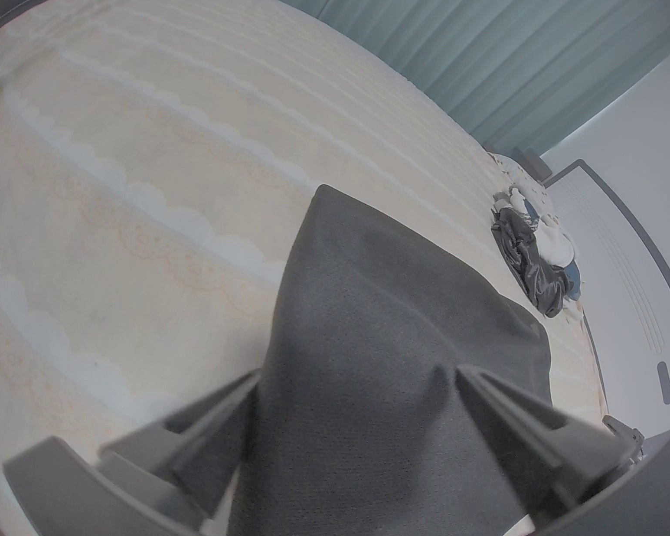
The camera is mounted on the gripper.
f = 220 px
delta depth pixel (x=527, y=363) vs pixel (x=216, y=112)?
1) 1.4 inches
2) 2.2 inches
3) 3.3 inches
1
Which is nearest the camera out of pixel (x=173, y=383) and pixel (x=373, y=201)?
1) pixel (x=373, y=201)
2) pixel (x=173, y=383)
2
Check whether the distance from the camera to pixel (x=496, y=353) is below 20 inches.
1) No
2) Yes
2
